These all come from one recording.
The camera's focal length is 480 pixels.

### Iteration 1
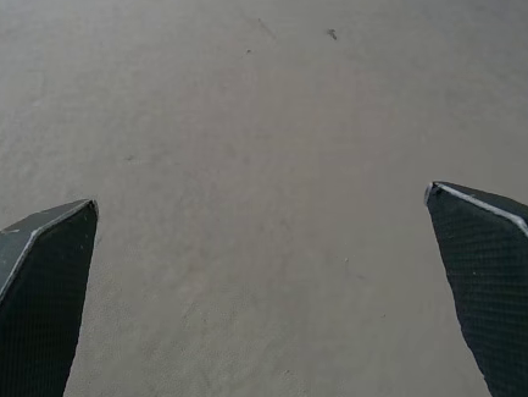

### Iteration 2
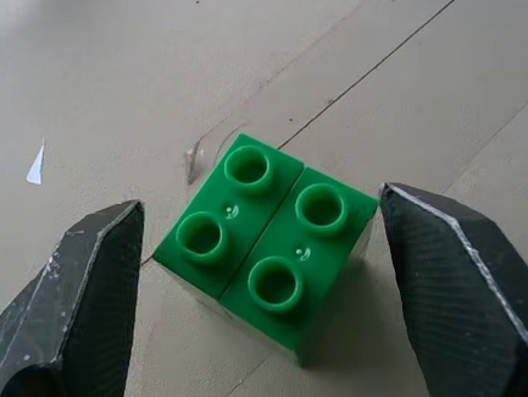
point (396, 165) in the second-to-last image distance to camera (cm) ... 20.5
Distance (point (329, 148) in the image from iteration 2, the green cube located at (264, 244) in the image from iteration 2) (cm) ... 5.5
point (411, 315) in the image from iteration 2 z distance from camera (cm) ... 9.8
